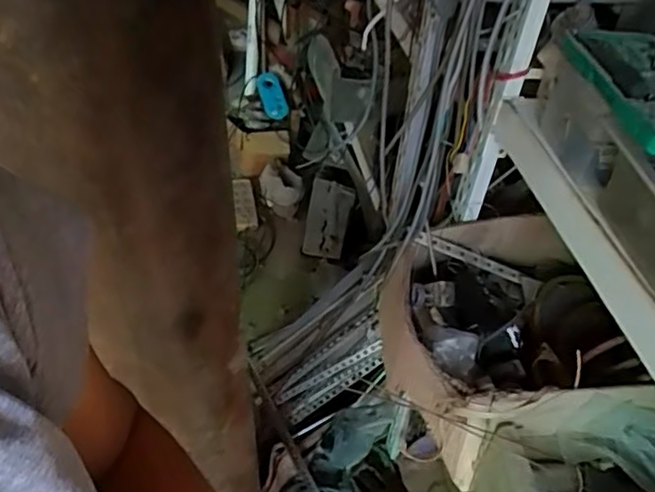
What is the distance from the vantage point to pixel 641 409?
0.777m

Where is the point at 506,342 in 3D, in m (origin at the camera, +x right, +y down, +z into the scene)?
(0.244, 0.132, 0.838)

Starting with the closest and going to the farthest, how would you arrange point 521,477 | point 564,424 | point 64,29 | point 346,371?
1. point 64,29
2. point 521,477
3. point 564,424
4. point 346,371

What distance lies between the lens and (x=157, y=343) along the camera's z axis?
2.284 ft

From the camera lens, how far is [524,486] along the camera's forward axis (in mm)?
706

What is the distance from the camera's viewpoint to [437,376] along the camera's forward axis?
77.4 centimetres

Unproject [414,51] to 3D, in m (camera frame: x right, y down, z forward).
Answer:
(0.163, -0.360, 1.164)

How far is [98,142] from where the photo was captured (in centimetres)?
51.1

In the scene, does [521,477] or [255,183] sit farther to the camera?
[255,183]

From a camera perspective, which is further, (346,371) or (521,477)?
(346,371)

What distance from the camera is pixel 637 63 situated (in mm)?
682

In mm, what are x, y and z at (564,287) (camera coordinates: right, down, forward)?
(390, 68, 1010)

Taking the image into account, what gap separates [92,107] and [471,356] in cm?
56.0

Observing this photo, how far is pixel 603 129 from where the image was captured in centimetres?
63.7

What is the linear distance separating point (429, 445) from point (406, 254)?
49.4cm

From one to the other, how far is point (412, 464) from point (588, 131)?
34.42 inches

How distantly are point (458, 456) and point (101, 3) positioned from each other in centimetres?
65.7

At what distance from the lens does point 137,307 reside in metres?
0.655

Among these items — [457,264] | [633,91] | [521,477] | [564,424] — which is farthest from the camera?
[457,264]

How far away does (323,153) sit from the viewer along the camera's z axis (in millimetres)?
2099

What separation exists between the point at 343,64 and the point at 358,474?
1045 mm

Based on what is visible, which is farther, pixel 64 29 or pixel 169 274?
pixel 169 274

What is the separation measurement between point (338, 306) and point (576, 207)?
80.8 centimetres
